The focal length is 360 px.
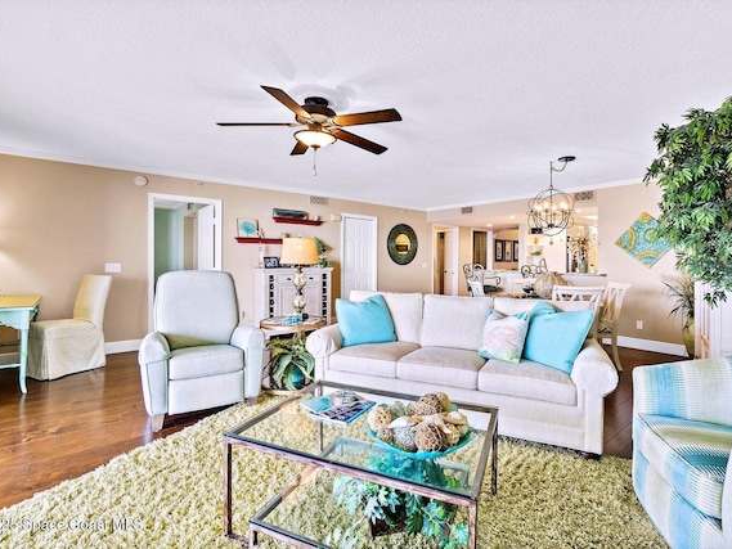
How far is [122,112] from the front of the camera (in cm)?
304

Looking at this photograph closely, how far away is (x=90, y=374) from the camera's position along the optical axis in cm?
377

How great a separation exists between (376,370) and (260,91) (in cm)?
218

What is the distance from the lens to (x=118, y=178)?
15.3 ft

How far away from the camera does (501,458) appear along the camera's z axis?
204 cm

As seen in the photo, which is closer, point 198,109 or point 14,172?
point 198,109

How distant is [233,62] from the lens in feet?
7.29

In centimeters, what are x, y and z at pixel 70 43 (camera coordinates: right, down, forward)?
(-164, -129, 209)

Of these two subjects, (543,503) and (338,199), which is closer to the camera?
(543,503)

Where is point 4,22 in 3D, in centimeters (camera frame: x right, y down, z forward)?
(-183, -128, 192)

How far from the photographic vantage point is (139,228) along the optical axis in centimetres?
481

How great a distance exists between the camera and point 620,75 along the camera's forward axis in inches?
86.3

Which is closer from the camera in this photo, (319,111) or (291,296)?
(319,111)

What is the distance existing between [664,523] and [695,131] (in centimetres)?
166

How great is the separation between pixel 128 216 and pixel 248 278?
1745 millimetres

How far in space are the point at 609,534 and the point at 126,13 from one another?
3.24 m

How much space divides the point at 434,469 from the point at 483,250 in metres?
9.83

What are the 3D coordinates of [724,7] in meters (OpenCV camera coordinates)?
(1.66, -1.23, 1.58)

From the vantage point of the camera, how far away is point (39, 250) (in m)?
4.22

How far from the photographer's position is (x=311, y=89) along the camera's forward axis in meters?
2.52

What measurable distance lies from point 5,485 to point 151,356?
0.86 meters

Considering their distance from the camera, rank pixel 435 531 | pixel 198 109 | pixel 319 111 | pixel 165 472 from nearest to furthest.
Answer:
pixel 435 531
pixel 165 472
pixel 319 111
pixel 198 109

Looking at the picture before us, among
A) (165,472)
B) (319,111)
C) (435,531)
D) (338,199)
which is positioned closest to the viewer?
(435,531)
